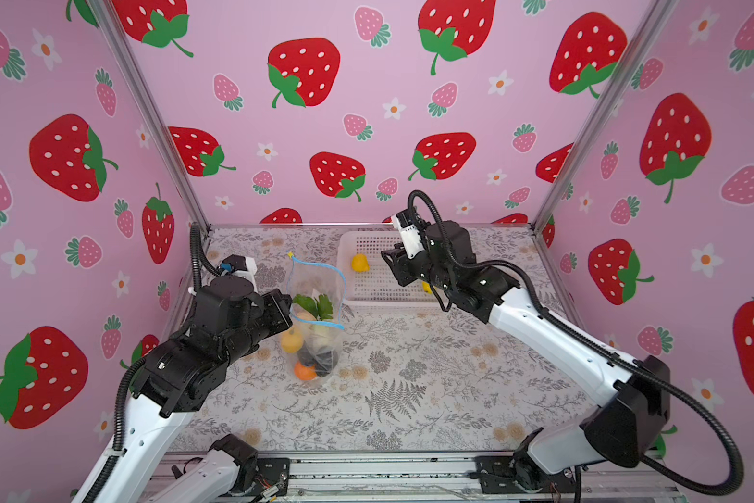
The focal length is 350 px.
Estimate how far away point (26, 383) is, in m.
0.597
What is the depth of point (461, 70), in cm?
88.5
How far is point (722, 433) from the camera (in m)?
0.362
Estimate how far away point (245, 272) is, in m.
0.583
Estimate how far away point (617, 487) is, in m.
0.744
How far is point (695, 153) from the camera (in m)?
0.700
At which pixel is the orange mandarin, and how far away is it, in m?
(305, 373), 0.852 m
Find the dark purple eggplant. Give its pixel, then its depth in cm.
(323, 360), 80.5 cm
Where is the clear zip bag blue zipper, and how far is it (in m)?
(320, 293), 0.850 m
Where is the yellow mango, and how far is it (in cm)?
(291, 343), 85.1 cm
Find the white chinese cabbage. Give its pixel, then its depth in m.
(316, 337), 0.876 m
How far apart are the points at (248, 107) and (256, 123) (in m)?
0.047
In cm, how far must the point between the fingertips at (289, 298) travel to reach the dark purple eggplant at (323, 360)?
21.6
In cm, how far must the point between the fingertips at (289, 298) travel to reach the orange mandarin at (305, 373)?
27.4
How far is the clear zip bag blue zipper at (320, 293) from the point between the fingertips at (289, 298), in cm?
18.8
